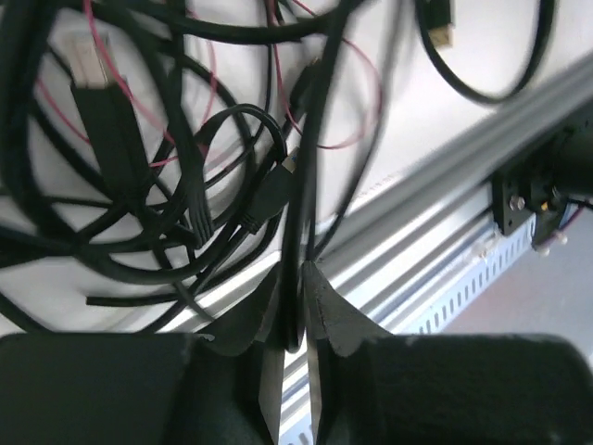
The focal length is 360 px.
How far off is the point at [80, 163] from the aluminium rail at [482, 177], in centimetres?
29.6 centimetres

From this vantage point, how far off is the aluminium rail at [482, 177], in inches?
11.9 inches

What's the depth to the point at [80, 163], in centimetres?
14.7 centimetres

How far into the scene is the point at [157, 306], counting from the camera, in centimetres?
18.5 centimetres

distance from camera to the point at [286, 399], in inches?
9.8 inches

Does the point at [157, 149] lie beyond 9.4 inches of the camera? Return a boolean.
false

